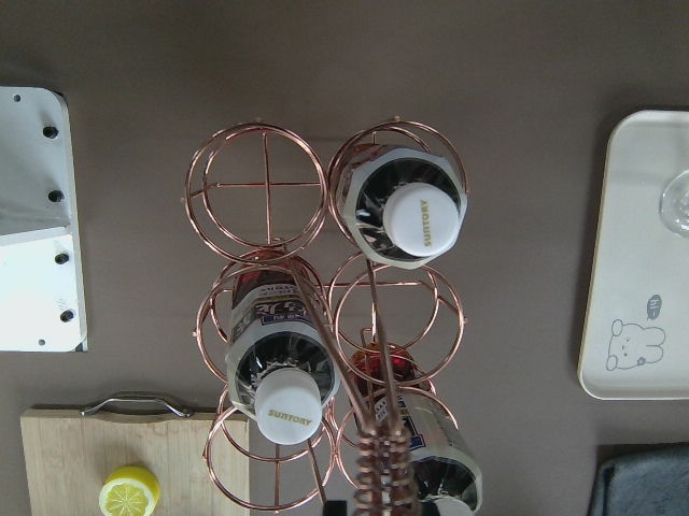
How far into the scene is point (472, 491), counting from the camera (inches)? 10.4
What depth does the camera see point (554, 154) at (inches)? 19.6
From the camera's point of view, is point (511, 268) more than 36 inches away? no
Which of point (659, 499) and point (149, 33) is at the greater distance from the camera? point (659, 499)
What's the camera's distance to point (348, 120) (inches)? 19.0
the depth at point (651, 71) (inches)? 19.0
